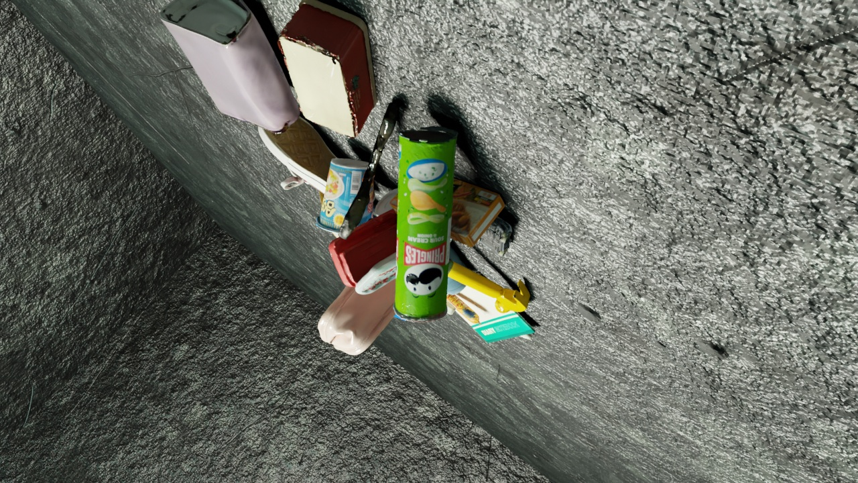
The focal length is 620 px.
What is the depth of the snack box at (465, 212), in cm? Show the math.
Opposite edges: (390, 192), (511, 235)
Physical size across the view ≈ 17.3 cm
Size in pixels = √((511 - 390)² + (235 - 192)²) = 128 px
Distance from the camera = focal length × physical size / size in pixels = 620 × 17.3 / 128 = 83.8 cm
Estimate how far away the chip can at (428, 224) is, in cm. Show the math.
Opposite edges: (427, 127), (422, 320)
Physical size across the view ≈ 23.9 cm
Size in pixels = √((427 - 422)² + (320 - 127)²) = 193 px
Distance from the camera = focal length × physical size / size in pixels = 620 × 23.9 / 193 = 76.8 cm
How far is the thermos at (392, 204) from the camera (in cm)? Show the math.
Opposite edges: (382, 197), (464, 287)
Physical size across the view ≈ 20.9 cm
Size in pixels = √((464 - 382)² + (287 - 197)²) = 122 px
Distance from the camera = focal length × physical size / size in pixels = 620 × 20.9 / 122 = 106.2 cm
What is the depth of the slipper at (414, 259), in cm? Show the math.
Opposite edges: (413, 211), (413, 296)
Physical size across the view ≈ 16.0 cm
Size in pixels = 296 - 211 = 85 px
Distance from the camera = focal length × physical size / size in pixels = 620 × 16.0 / 85 = 116.7 cm
